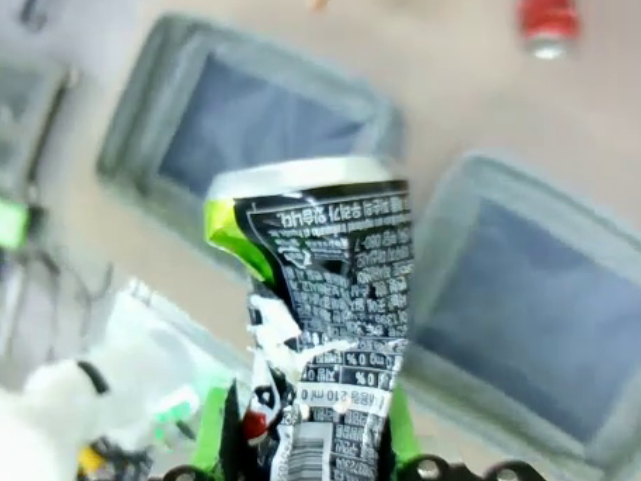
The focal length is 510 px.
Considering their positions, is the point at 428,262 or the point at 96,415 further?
the point at 96,415

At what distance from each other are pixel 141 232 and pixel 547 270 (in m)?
0.470

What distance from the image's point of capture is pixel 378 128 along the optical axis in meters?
0.441

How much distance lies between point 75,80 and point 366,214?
2002 millimetres

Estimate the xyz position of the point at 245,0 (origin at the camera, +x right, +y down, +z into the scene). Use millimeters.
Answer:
(-84, -288, 567)

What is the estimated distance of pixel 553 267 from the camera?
456 millimetres

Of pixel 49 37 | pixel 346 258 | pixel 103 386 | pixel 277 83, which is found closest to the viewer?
pixel 346 258

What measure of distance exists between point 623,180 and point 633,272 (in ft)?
0.285

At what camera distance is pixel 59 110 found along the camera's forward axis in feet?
5.876

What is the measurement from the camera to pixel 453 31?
0.490m

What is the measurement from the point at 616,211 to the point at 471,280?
0.161 m

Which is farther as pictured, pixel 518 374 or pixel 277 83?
pixel 277 83

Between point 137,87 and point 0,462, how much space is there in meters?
0.434

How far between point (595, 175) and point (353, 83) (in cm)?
24.6

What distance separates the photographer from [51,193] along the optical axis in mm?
1810

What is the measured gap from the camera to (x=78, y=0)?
1.772m

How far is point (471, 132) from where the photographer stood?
19.17 inches

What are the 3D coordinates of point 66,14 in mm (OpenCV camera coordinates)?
(-1008, -947, 1789)

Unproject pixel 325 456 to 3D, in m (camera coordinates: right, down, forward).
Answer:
(0.002, 0.048, 0.109)

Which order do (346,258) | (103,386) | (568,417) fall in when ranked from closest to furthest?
(346,258) → (568,417) → (103,386)

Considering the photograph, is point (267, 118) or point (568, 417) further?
point (267, 118)

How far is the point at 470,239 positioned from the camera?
480 mm

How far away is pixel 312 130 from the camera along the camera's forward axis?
0.534 m
